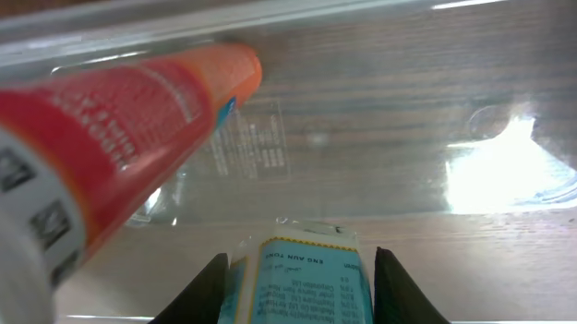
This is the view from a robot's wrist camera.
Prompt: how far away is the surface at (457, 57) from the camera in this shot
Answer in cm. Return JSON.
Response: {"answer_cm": 13.9}

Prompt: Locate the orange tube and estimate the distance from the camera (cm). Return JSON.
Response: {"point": [123, 110], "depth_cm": 5.0}

